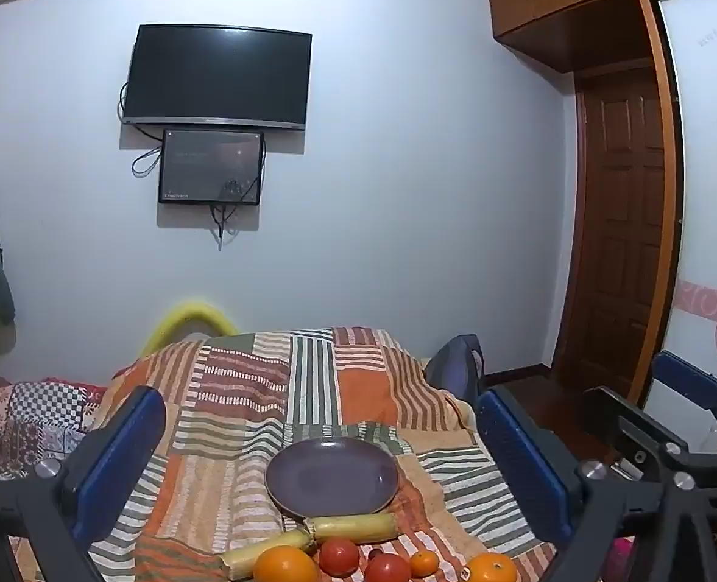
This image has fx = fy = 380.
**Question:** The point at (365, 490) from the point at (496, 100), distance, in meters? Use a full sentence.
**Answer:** The point at (365, 490) and the point at (496, 100) sit about 1.98 m from each other.

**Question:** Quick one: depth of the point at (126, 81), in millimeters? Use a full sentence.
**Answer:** The camera sees the point at (126, 81) at a depth of 1105 mm.

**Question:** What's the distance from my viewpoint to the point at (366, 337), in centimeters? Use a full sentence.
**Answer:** The distance between the lens and the point at (366, 337) is 96 cm.

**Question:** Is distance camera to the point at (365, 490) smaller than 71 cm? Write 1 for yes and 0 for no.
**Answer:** 1

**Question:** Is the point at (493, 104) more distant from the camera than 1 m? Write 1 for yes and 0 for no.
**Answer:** 1

